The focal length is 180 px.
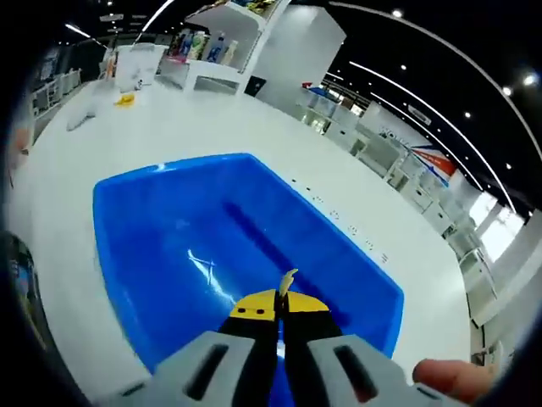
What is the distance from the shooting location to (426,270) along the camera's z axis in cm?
30.6

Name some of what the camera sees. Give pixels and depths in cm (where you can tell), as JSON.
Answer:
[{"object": "box", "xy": [212, 246], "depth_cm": 17.2}, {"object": "chip", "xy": [287, 281]}]

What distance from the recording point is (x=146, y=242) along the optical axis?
0.139 metres

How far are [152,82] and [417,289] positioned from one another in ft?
4.700

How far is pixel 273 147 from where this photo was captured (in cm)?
44.1

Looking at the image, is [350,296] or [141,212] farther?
[350,296]

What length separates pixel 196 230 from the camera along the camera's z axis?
0.583ft

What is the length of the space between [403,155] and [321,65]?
7.275ft

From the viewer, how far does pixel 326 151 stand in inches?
25.01

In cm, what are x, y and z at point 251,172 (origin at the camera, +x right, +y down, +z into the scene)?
(-3.1, -3.5, 19.2)

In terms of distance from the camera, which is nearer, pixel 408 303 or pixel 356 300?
pixel 356 300

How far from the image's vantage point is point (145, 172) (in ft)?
0.362

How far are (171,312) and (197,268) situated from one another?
5.2 centimetres

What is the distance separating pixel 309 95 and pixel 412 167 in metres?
1.677

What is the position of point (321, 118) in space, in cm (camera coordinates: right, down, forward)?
(58.1, -120.1, 224.7)

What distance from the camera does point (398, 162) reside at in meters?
1.648

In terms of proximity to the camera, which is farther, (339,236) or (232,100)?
(232,100)

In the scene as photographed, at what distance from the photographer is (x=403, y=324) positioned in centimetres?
17.2
